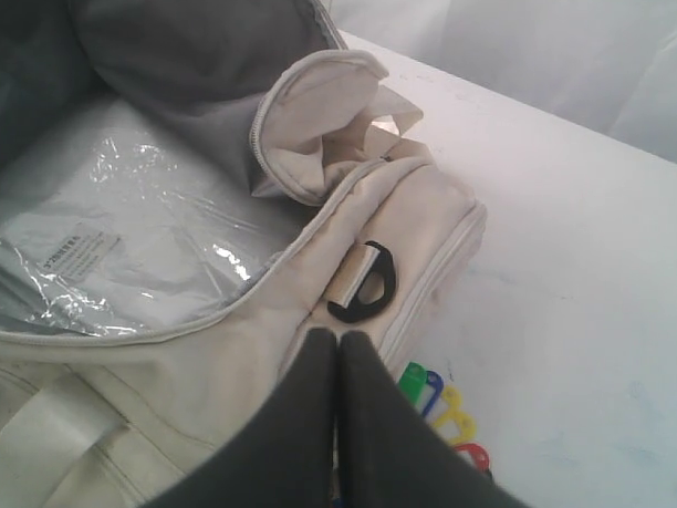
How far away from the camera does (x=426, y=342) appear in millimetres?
454

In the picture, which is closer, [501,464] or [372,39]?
[501,464]

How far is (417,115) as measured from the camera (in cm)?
44.9

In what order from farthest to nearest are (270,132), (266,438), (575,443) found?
(575,443)
(270,132)
(266,438)

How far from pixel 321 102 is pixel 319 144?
2.8cm

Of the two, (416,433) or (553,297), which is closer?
(416,433)

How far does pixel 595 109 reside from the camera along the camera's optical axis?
2.245 feet

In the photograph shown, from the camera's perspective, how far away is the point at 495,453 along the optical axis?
1.349 ft

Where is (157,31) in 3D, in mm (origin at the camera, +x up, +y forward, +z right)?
(153, 371, -124)

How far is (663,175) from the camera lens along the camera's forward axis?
595mm

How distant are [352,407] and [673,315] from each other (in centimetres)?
50.5

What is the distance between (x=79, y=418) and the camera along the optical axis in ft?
0.844

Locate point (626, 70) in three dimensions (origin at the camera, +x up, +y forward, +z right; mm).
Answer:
(215, 635, 337)

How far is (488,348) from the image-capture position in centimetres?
45.7

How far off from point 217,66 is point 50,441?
0.258 meters

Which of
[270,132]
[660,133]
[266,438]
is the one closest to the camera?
[266,438]

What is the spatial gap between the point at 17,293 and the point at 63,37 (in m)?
0.184

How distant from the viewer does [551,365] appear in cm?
45.5

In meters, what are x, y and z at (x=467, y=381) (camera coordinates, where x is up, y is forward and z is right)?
(-0.100, 0.439, 0.102)

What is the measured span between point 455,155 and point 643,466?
1.062ft

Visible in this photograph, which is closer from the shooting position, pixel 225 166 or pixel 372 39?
pixel 225 166

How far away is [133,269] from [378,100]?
218 mm

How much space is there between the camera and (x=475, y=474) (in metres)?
0.071
